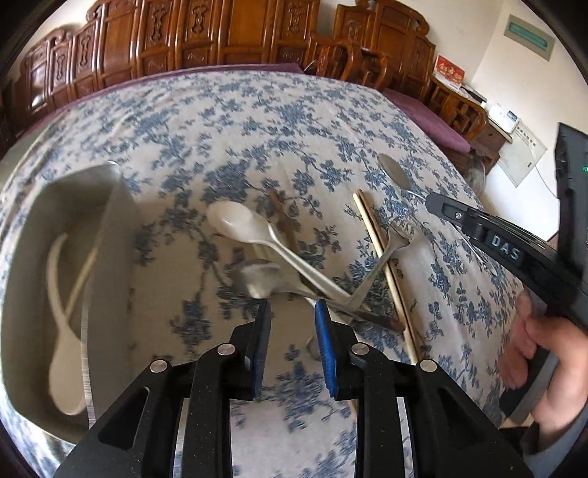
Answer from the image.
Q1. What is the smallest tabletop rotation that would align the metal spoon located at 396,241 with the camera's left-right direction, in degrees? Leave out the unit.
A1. 45

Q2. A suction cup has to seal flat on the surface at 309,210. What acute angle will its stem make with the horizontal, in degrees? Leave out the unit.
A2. 90

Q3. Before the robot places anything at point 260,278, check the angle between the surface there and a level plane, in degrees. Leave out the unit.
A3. 16

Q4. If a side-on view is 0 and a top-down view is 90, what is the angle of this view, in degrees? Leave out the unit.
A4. 55

